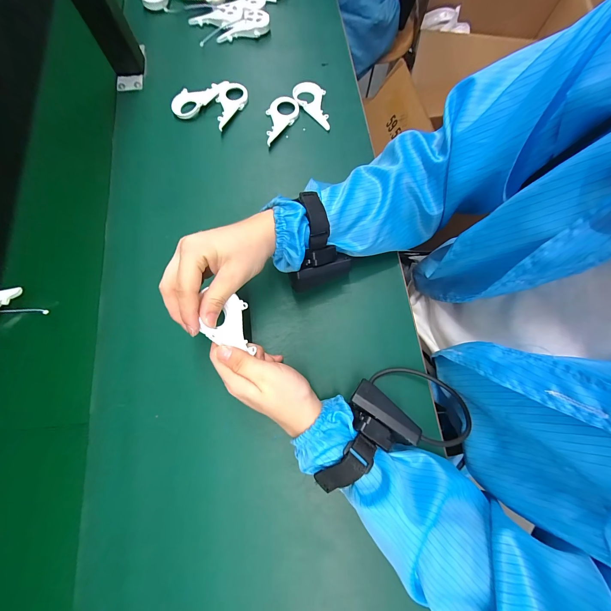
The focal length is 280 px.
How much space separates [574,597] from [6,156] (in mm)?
1349

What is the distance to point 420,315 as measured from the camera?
0.403 m

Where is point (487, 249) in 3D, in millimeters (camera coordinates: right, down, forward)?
(163, -50, 247)

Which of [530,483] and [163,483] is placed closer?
[530,483]

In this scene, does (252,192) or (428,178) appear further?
(252,192)

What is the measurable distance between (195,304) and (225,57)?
0.484 m

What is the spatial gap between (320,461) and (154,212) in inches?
14.88

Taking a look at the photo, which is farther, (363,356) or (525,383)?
(363,356)

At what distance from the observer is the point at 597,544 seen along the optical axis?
170 millimetres

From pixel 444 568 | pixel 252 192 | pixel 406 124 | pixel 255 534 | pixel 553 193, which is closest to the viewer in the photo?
pixel 553 193

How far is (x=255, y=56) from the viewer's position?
1.553ft

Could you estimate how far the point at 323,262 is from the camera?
0.303 m

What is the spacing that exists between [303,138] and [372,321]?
0.301m

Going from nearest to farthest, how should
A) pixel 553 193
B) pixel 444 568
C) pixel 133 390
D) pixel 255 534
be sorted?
pixel 553 193
pixel 444 568
pixel 255 534
pixel 133 390

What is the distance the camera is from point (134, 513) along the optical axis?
28.3 centimetres

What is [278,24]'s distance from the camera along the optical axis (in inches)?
18.58

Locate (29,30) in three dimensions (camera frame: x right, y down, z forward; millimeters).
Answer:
(-603, -601, 603)

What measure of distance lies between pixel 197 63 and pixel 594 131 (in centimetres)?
55.6

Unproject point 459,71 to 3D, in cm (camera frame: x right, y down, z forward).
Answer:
(54.7, -83.4, 98.2)

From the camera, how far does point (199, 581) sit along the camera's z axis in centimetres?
27.5

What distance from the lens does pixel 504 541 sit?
21.2 cm

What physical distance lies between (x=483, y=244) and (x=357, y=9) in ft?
3.064

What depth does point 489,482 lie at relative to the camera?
0.256 m
